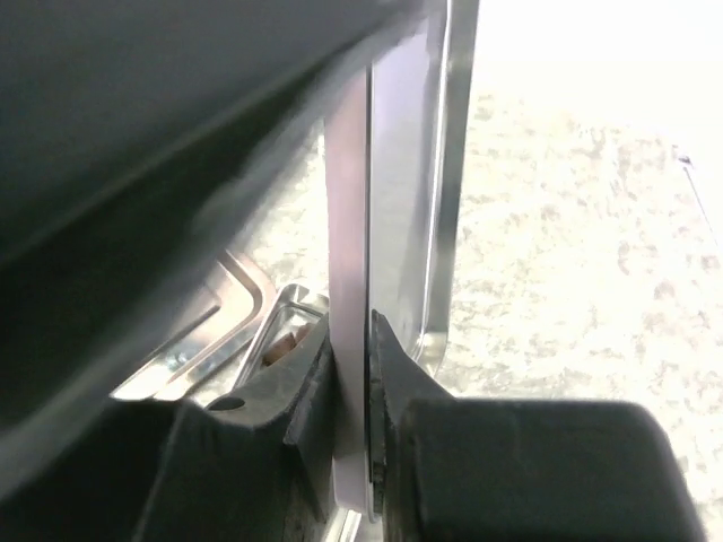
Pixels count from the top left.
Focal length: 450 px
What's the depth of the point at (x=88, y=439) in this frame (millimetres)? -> I'd say 33 millimetres.
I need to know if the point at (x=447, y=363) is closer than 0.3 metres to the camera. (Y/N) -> N.
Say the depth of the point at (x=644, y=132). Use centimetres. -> Close to 67.7 centimetres.
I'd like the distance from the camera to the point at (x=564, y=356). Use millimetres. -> 442 millimetres from the camera.
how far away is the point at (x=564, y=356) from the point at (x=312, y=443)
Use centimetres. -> Looks like 41.5 centimetres.
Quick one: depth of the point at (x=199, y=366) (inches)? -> Looks like 14.0 inches.
